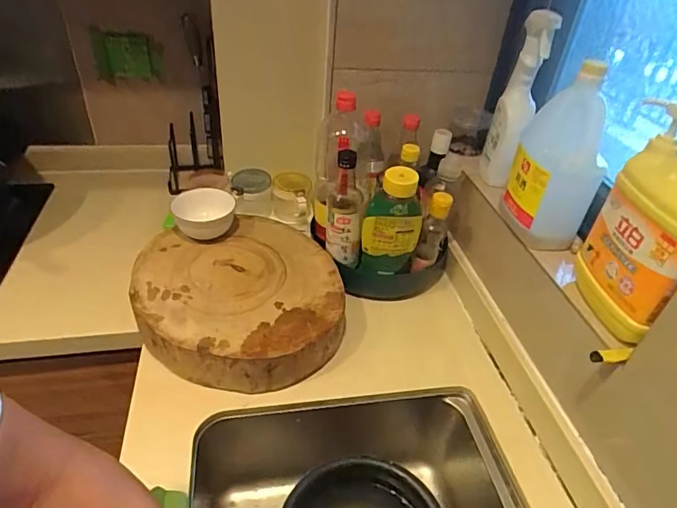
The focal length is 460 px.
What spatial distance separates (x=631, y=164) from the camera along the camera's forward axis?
0.537 m

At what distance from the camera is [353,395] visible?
2.310ft

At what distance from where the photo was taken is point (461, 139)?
3.074 feet

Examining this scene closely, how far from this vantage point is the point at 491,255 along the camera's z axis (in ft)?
2.798

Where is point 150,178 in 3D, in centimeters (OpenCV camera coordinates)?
(-44.1, -17.8, 108.8)

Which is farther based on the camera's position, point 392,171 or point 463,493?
point 463,493

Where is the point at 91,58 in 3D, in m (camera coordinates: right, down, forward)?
(-0.545, -0.431, 1.019)

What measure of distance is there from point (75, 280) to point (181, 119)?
1.446 feet

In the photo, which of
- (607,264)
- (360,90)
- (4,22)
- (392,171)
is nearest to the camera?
(607,264)

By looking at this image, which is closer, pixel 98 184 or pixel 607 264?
pixel 607 264

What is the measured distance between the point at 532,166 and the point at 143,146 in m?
0.837

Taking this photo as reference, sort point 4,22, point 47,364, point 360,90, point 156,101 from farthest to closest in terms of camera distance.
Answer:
point 4,22 → point 156,101 → point 360,90 → point 47,364

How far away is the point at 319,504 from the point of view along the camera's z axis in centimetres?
71.8

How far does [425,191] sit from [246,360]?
1.478ft

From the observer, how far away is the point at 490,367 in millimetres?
765

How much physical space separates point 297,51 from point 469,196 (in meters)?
0.492

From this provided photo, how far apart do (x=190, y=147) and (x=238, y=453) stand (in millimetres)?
714

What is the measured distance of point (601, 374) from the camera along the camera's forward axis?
56.9 centimetres

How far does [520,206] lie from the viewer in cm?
68.0

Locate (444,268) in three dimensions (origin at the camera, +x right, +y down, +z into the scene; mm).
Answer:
(217, 30, 947)

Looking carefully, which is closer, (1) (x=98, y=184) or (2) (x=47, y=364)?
(2) (x=47, y=364)

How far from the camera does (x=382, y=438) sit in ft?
2.720

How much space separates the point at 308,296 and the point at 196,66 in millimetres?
587
